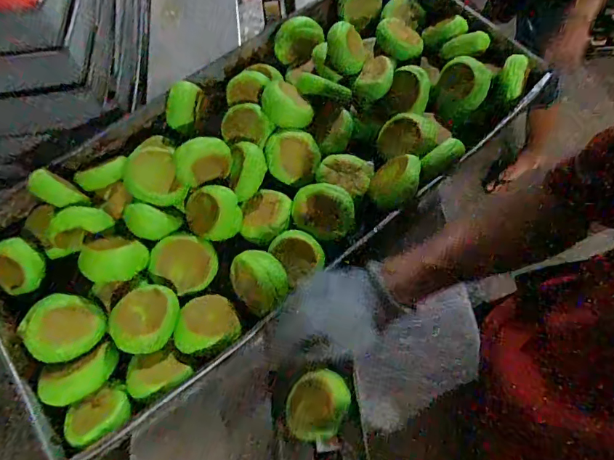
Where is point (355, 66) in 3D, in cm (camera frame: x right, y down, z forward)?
(7.6, -25.5, 67.5)

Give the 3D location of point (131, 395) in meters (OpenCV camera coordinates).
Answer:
(-0.193, 0.180, 0.527)

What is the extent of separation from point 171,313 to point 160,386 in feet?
0.267

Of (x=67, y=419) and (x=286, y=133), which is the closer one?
(x=67, y=419)

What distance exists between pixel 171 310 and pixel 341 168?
28.4 cm

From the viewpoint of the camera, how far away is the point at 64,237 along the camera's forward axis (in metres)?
0.615

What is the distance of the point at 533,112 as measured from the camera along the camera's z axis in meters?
0.612

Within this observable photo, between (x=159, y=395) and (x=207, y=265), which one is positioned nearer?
(x=159, y=395)

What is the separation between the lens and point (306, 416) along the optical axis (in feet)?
1.831

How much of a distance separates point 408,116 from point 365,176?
4.57 inches

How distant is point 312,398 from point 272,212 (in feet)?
0.779

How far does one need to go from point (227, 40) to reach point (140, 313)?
0.709 meters

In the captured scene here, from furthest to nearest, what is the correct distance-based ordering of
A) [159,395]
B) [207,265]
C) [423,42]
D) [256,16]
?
[256,16]
[423,42]
[207,265]
[159,395]

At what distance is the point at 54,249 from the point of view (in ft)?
2.057

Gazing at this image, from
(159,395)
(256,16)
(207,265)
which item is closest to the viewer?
(159,395)

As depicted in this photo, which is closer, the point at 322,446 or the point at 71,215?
the point at 322,446

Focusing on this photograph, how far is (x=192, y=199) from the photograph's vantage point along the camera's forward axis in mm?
599

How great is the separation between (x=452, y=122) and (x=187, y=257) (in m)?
0.422

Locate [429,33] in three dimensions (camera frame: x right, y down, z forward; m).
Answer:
(0.198, -0.318, 0.691)

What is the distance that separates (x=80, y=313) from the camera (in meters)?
0.550

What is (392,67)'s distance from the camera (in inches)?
25.42

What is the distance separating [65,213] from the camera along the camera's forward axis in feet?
2.007

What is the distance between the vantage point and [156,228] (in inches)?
23.61
